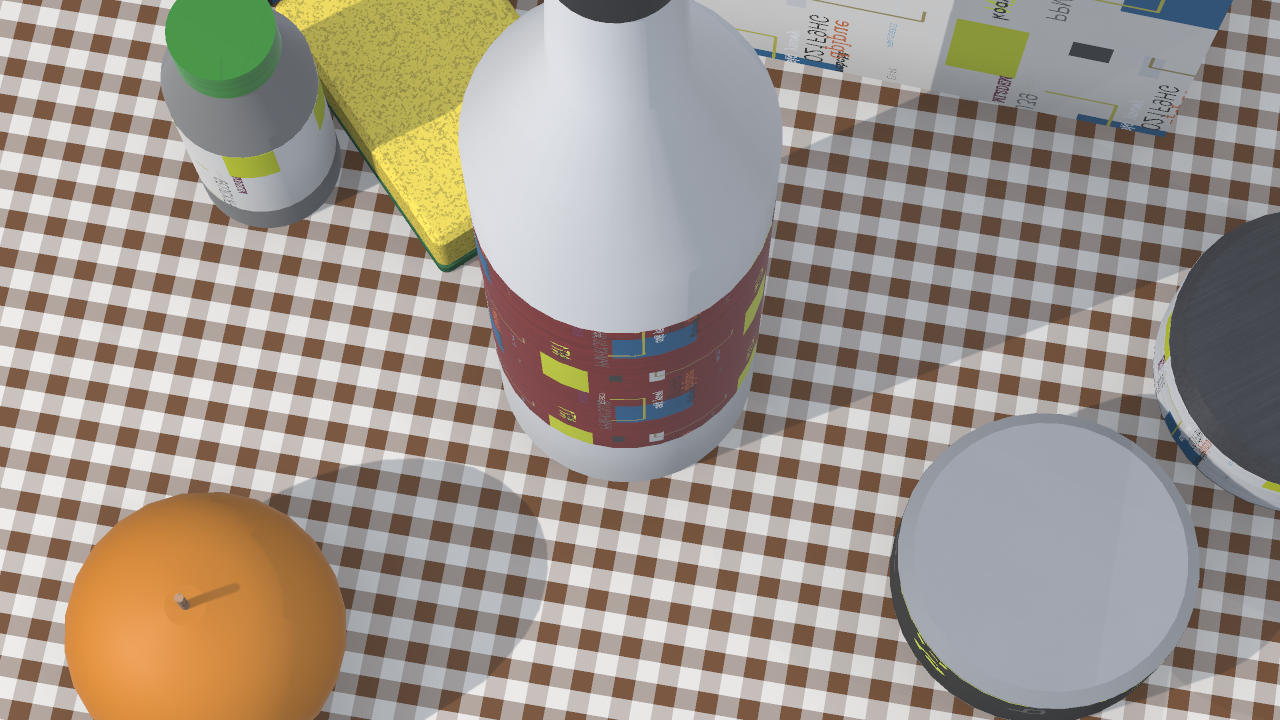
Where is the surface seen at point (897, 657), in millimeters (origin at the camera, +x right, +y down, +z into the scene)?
(75, 86, 785)

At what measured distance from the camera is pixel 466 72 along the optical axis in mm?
807

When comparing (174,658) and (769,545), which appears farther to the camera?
(769,545)

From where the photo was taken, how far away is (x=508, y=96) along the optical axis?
1.976ft

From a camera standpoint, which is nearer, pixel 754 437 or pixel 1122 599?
pixel 1122 599

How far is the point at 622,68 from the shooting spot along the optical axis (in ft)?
1.824

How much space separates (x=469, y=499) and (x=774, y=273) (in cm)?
11.5

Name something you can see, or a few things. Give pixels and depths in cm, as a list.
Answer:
- can [1043, 567]: 75.6 cm

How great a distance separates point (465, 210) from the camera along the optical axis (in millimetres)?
794

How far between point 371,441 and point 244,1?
143mm

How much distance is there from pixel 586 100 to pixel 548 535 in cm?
24.6

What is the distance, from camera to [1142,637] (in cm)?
75.1

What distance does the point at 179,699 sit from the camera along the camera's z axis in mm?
717

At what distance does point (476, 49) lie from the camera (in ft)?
2.654

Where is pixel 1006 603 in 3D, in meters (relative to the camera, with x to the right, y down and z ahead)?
(0.102, 0.068, 0.753)

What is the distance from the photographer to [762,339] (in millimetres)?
812

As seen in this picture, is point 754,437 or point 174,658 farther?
point 754,437

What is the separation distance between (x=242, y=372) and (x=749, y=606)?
0.548ft
